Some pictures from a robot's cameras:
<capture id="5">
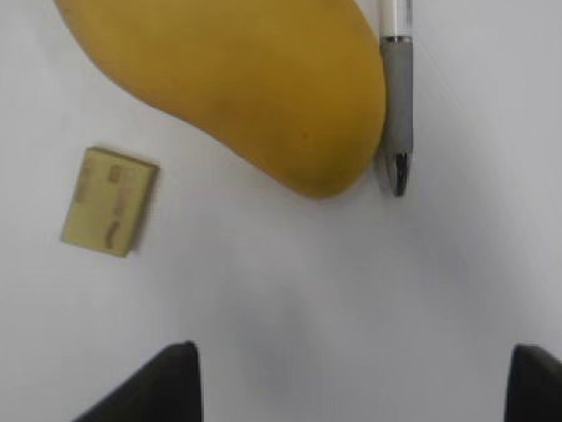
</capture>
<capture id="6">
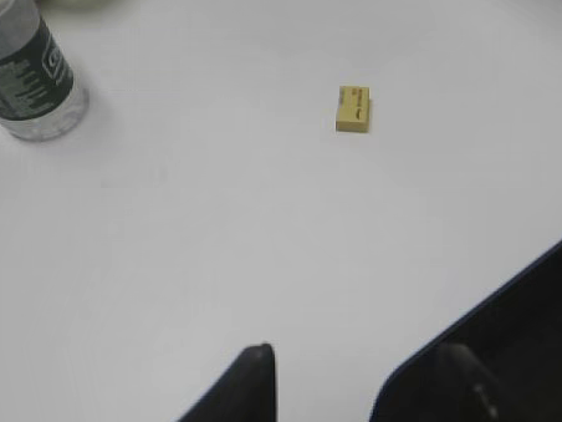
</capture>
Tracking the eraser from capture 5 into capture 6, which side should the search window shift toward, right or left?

Right

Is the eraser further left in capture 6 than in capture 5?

No

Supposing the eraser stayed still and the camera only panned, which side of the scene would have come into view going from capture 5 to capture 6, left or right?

Left

